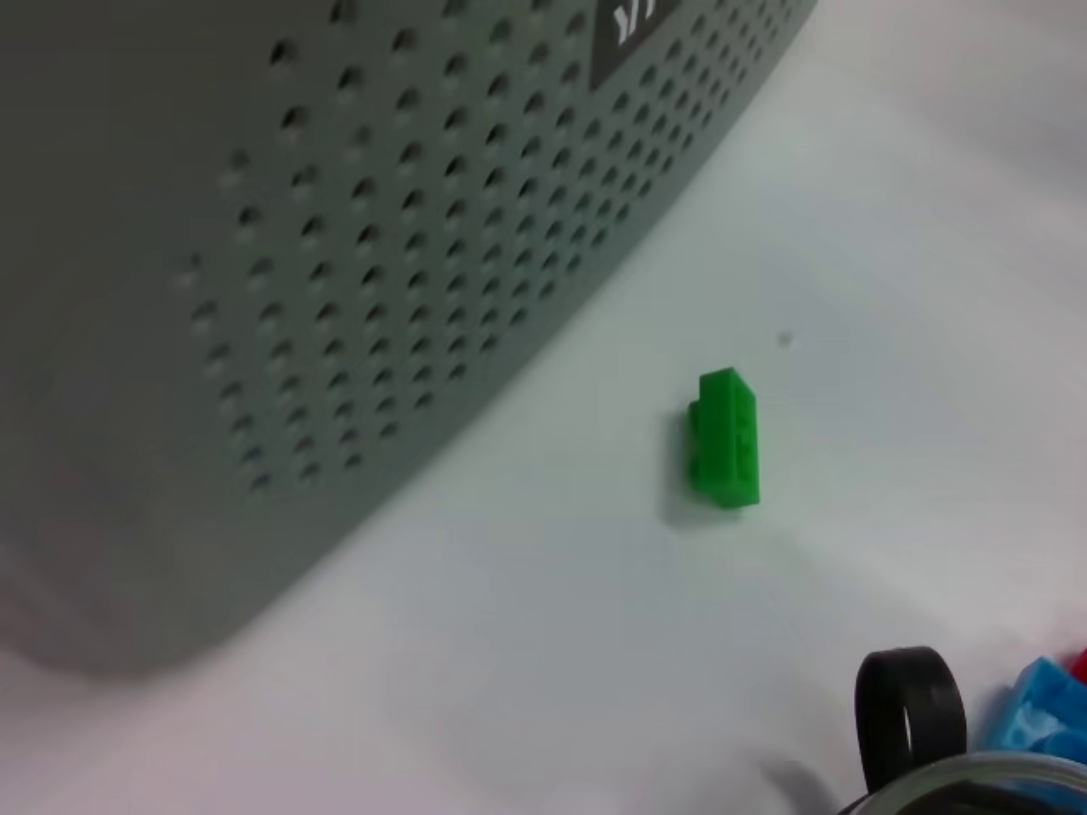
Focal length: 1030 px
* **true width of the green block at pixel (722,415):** 1.6 cm
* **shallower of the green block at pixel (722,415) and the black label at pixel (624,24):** The black label
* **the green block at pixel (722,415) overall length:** 3.4 cm
